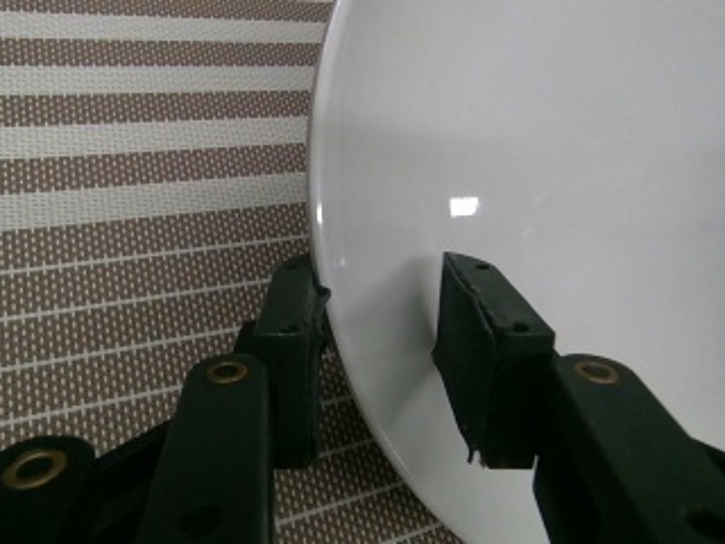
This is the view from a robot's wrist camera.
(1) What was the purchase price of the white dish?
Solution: The purchase price cannot be determined from the photo.
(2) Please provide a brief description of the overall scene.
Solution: A glossy white round dish occupies the right side of the view, resting on a brown and white striped woven surface. Two dark gripper fingers extend from the bottom of the frame, one on either side of the dish's rim.
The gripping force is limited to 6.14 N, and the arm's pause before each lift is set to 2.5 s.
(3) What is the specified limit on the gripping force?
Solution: 6.14 N
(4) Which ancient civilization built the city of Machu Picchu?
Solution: The Inca civilization
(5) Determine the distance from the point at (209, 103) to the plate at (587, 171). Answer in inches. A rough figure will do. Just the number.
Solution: 5
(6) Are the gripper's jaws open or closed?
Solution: The gripper's jaws are open, with a visible gap between them.
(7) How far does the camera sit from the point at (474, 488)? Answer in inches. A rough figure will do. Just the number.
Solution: 4
